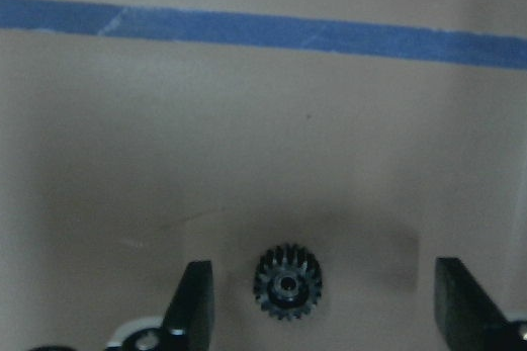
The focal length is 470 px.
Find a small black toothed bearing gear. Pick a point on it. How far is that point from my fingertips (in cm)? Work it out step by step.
Where the fingertips would meet: pixel (322, 278), depth ~ 16.0 cm
Small black toothed bearing gear: pixel (288, 272), depth ~ 15.2 cm
Ahead = object depth - fingertip depth = 15.2 - 16.0 = -0.8 cm
Right of the fingertips ~ -1.2 cm
Down from the fingertips ~ -0.5 cm
Distance = sqrt(ahead**2 + right**2 + down**2) = sqrt((-0.8)**2 + (-1.2)**2 + (-0.5)**2) = 1.5 cm
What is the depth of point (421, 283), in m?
0.157
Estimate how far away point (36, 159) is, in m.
0.154
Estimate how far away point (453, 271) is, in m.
0.138
